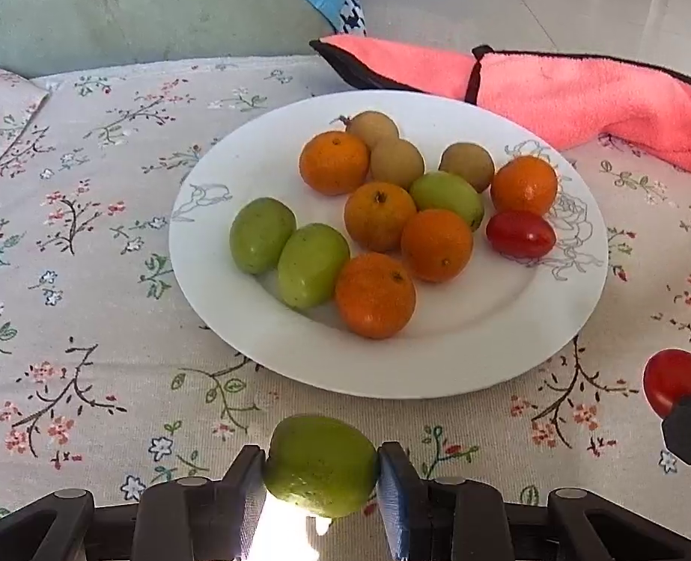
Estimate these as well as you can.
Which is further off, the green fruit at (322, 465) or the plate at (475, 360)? The plate
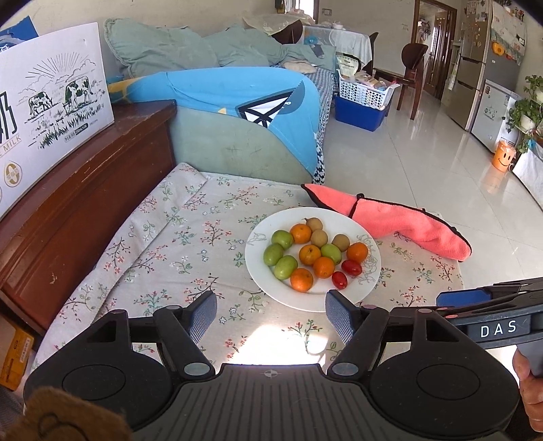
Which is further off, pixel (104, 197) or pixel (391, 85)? Pixel (391, 85)
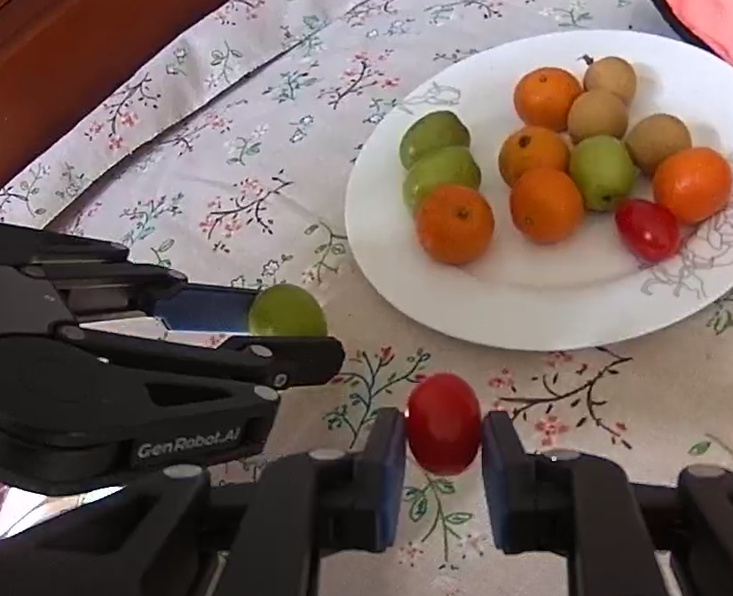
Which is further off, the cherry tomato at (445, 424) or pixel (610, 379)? Pixel (610, 379)
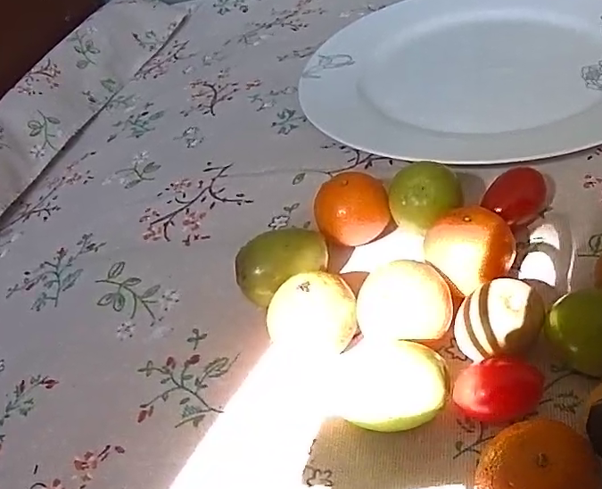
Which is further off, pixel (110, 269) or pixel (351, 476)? Pixel (110, 269)
